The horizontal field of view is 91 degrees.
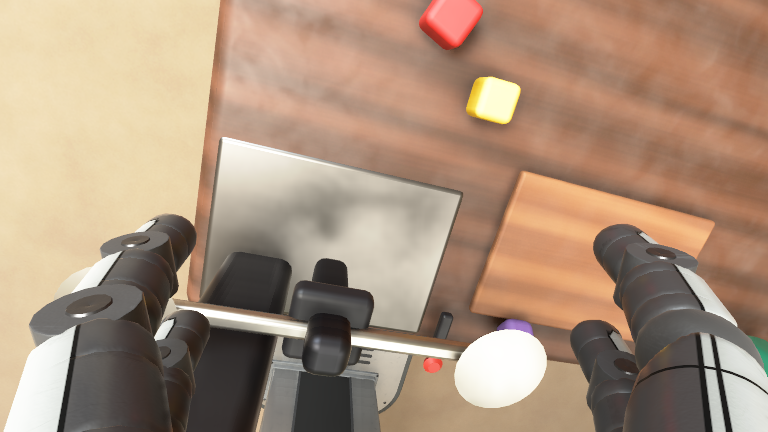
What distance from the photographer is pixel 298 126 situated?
31.6 centimetres

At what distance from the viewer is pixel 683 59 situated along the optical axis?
0.34 meters

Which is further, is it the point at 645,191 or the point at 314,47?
the point at 645,191

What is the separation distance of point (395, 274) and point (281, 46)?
221 mm

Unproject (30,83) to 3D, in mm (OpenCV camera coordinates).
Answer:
(-892, -334, 962)

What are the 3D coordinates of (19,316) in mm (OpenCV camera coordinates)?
(-1103, 304, 1153)

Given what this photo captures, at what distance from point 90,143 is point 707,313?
1291 mm

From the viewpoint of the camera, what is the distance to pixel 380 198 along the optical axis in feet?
1.12

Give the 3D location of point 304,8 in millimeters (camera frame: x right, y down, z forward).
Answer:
(-60, -157, 289)

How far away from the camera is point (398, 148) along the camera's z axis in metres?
0.33

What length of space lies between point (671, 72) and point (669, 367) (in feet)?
1.24

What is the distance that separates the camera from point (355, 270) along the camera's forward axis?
362mm

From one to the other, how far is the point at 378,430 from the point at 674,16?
0.92 meters

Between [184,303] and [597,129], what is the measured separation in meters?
0.36

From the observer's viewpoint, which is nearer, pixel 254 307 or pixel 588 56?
pixel 254 307

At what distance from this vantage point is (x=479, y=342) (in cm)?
22.9

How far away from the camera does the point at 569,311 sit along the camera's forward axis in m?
0.40

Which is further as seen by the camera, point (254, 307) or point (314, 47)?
point (314, 47)

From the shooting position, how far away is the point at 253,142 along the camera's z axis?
0.32m

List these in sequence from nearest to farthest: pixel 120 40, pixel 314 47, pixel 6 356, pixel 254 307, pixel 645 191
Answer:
1. pixel 254 307
2. pixel 314 47
3. pixel 645 191
4. pixel 120 40
5. pixel 6 356

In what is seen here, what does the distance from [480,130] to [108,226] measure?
1.17m

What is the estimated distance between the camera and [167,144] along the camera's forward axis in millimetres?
1045

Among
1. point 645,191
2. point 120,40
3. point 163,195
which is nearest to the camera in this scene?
point 645,191
